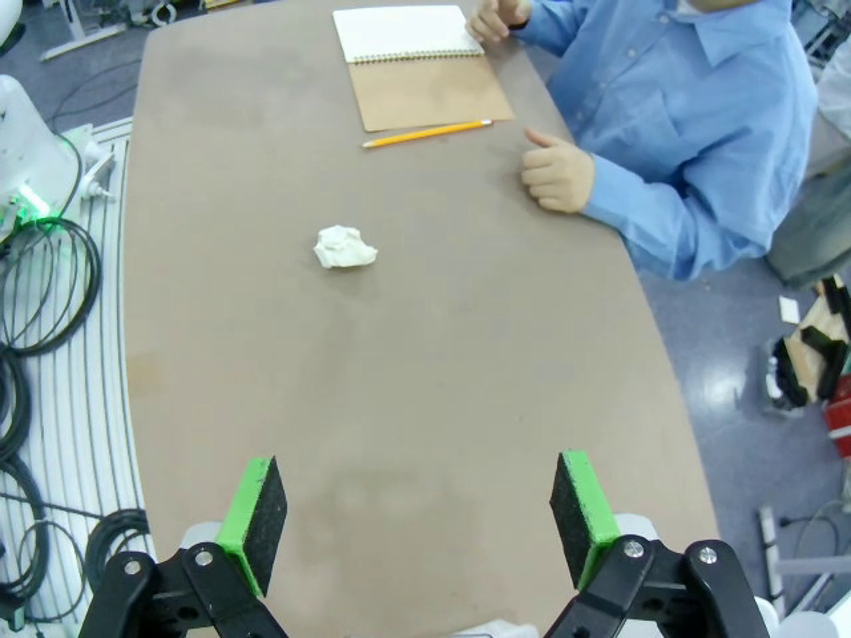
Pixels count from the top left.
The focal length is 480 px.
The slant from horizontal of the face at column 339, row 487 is 0°.
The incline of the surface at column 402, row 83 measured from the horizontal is 0°.
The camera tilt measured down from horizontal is 68°.
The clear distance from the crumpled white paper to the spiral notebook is 15 cm.
